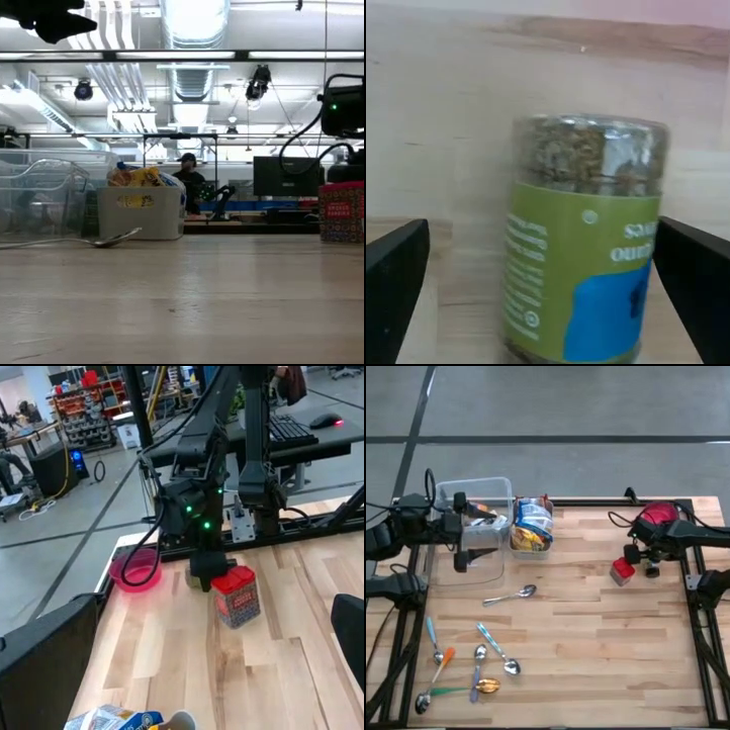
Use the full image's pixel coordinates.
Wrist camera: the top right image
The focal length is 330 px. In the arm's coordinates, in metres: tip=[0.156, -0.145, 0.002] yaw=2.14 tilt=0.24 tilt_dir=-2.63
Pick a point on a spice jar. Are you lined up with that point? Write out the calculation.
Spice jar: pixel (588, 238)
Where the gripper would land: (547, 235)
Offset right in the image ≈ 0.008 m
Offset up in the image ≈ 0.007 m
Image right, in the arm's axes = (cos(yaw), sin(yaw)) = (cos(2.14), sin(2.14)) = (-0.539, 0.842)
Image up, in the arm's axes = (-sin(yaw), cos(yaw)) = (-0.842, -0.539)
Move = offset right × image right + offset up × image up = 0.008 × (-0.539, 0.842) + 0.007 × (-0.842, -0.539) = (-0.010, 0.003) m
Goal = tip + move = (0.156, -0.145) + (-0.010, 0.003) = (0.146, -0.142) m
Distance to move = √((-0.010)² + 0.003²) = 0.010 m
Lined up (within 0.02 m)? 0.010 < 0.02, so yes
